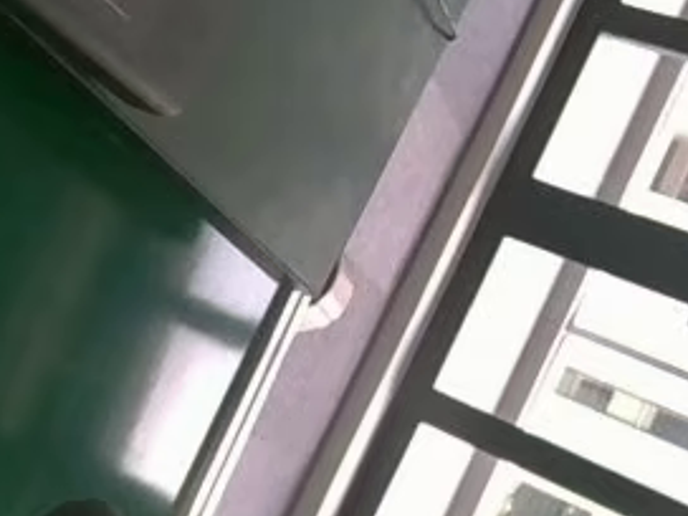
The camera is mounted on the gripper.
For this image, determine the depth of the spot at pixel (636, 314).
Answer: 3096 millimeters
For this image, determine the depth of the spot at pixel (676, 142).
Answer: 3231 millimeters
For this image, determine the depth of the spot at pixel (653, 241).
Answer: 3125 millimeters
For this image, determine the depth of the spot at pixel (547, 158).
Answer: 3275 millimeters
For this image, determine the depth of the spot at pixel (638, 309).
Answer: 3100 millimeters
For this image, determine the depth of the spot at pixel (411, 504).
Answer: 3084 millimeters
